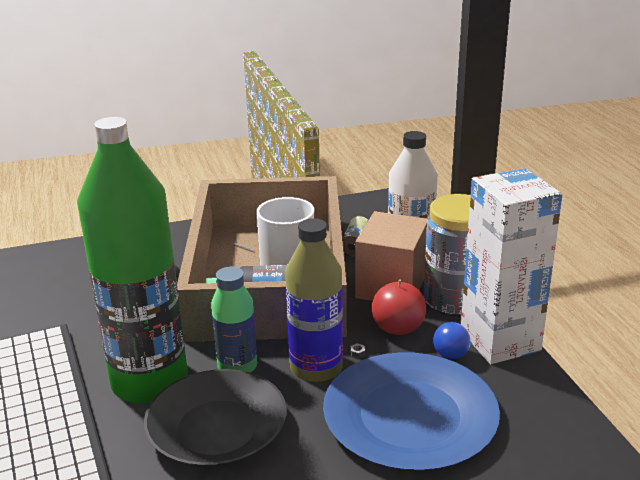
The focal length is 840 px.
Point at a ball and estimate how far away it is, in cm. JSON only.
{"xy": [452, 340], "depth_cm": 95.5}
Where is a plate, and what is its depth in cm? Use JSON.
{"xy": [215, 416], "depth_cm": 89.7}
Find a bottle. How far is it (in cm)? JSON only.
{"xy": [314, 306], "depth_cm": 90.0}
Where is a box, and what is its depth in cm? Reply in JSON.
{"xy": [390, 253], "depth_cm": 104.6}
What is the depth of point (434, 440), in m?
0.858
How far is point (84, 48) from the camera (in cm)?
342.6
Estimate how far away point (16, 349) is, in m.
0.987
